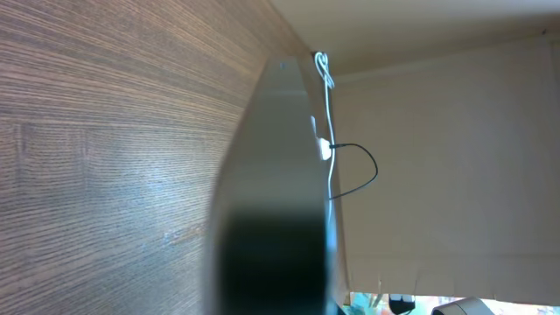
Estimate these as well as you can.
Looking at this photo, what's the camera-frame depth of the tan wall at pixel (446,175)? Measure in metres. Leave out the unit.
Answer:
0.894
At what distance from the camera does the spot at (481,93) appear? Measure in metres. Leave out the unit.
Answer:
0.849
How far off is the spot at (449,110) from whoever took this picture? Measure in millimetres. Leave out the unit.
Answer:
885
